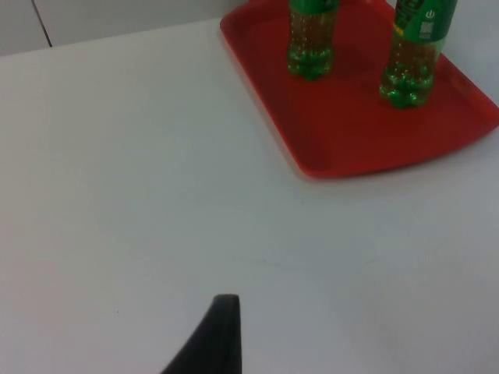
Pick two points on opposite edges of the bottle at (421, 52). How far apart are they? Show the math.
Real span ≈ 5.2 cm
Opposite edges: (392, 46), (438, 56)
Span in the image = sqrt((438 - 392)^2 + (56 - 46)^2) = 47 px
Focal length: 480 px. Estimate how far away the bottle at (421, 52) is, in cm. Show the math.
Depth = focal length * real span / span in the image = 480 * 5.2 / 47 = 53.1 cm
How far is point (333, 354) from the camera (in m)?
0.40
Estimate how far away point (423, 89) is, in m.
0.57
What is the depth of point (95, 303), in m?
0.43
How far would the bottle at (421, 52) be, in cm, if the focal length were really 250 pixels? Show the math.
Depth = focal length * real span / span in the image = 250 * 5.2 / 47 = 27.7 cm
